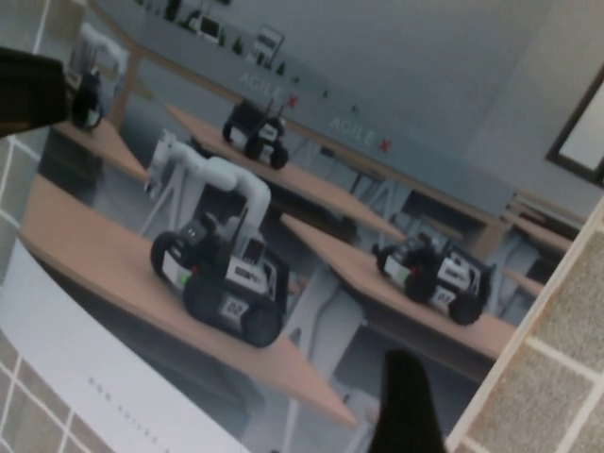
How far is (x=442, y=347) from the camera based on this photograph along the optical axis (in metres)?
0.179

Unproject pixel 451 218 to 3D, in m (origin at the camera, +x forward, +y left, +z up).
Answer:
(0.176, -0.046, 0.006)

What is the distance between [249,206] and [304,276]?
0.034 m

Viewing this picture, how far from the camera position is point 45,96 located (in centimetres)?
23.8

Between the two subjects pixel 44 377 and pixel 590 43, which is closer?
pixel 590 43

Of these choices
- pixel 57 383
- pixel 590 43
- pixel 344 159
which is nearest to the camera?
pixel 590 43

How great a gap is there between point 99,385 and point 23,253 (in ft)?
0.266

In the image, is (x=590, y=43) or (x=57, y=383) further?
(x=57, y=383)

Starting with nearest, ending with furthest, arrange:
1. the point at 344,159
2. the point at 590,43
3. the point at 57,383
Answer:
the point at 590,43, the point at 344,159, the point at 57,383

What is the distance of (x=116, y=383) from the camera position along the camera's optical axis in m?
0.240

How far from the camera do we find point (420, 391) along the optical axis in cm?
9.7

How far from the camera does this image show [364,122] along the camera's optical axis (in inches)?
7.40

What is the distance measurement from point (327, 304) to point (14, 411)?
0.221 metres

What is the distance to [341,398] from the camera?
0.639 feet

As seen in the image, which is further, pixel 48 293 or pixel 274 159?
pixel 48 293

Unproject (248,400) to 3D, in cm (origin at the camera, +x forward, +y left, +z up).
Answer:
(21.0, 1.9, -5.9)

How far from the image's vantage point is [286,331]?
203 mm

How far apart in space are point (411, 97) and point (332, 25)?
0.124 feet

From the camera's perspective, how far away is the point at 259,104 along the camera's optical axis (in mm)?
207

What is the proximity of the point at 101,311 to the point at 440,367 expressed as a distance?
14.6 cm

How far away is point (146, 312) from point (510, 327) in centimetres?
14.0

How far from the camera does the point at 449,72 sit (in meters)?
0.174

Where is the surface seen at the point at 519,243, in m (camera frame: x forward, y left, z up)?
(0.167, -0.064, -0.001)
